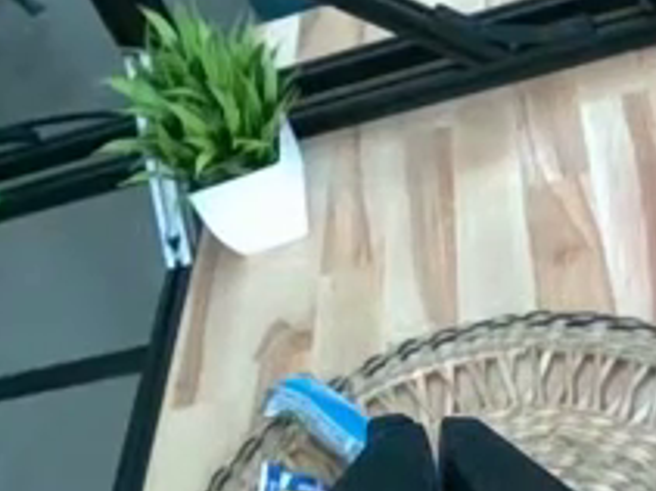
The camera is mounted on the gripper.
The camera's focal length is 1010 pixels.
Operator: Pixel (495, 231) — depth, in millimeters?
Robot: It's 613 millimeters away.
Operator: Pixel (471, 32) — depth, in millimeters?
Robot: It's 704 millimeters away.
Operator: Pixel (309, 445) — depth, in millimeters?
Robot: It's 532 millimeters away.
